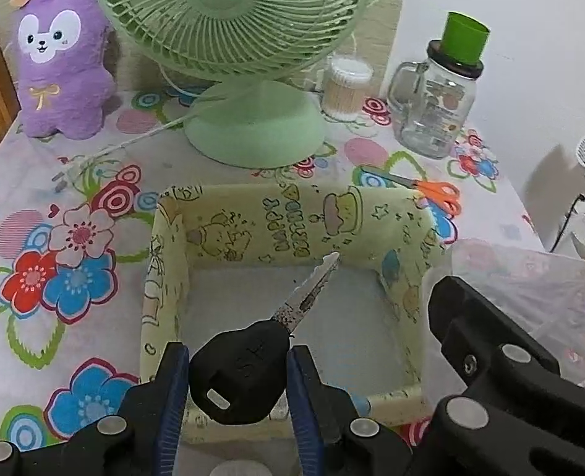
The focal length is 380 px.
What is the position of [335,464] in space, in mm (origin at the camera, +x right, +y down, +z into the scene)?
(10, 46, 68)

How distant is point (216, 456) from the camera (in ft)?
0.77

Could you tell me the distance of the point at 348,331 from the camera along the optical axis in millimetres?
306

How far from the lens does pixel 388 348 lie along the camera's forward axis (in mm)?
301

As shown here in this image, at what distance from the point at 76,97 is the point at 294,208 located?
0.31m

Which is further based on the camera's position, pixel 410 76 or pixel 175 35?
pixel 410 76

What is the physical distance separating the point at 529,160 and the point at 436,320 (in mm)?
798

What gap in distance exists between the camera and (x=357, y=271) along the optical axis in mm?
339

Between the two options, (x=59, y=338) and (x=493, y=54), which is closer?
(x=59, y=338)

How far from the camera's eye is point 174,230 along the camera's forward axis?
25.4cm

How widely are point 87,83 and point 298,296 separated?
1.293 feet

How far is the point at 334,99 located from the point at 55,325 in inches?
16.51

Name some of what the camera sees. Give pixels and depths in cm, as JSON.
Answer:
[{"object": "key", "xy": [242, 384], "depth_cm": 11.1}, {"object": "green desk fan", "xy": [235, 3], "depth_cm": 23.2}, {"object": "purple plush toy", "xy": [62, 59], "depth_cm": 34.1}, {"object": "open yellow-green cartoon-print box", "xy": [167, 269], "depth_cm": 22.7}, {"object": "green cup", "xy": [465, 39], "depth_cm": 35.3}, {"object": "cotton swab tub", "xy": [347, 83], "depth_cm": 45.3}]

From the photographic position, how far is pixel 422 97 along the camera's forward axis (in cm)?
42.3

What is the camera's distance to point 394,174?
445 millimetres

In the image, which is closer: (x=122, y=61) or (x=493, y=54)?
(x=122, y=61)

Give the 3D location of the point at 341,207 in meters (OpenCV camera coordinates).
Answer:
(0.037, -0.023, 0.281)

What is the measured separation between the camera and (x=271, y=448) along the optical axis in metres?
0.24
